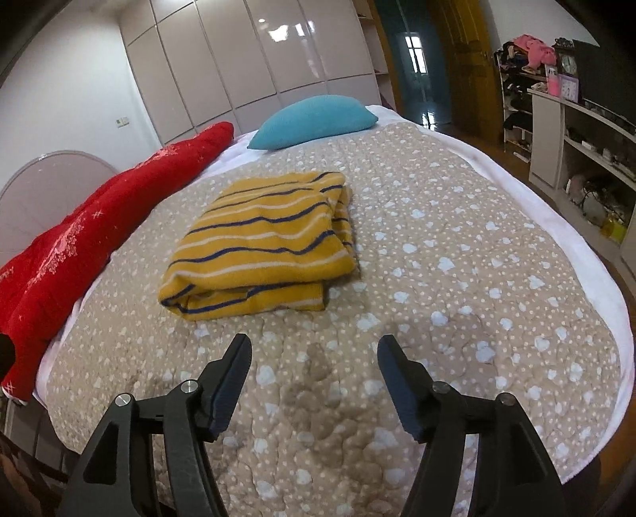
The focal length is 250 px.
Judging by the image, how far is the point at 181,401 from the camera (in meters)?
0.065

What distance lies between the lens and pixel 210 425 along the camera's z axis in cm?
6.1

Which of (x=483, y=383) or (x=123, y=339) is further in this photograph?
(x=123, y=339)

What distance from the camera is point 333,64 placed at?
1499mm

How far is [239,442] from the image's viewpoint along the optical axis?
0.147m

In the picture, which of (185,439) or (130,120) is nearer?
(185,439)

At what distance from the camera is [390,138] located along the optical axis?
0.535m

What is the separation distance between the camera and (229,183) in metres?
0.593

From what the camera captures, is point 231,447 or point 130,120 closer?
point 231,447

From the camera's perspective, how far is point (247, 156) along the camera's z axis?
2.783ft

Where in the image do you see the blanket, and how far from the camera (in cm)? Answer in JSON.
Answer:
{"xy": [456, 247], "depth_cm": 22.2}

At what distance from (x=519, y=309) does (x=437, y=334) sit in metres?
0.084

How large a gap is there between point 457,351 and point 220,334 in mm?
213

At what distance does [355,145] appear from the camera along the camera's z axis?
55.4 cm

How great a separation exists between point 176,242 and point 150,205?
1.218 feet

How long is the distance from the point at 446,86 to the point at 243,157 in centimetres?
298.0

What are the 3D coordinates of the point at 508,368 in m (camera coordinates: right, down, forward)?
(0.142, 0.070, 0.127)

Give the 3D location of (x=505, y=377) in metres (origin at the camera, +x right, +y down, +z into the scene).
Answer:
(0.138, 0.075, 0.124)
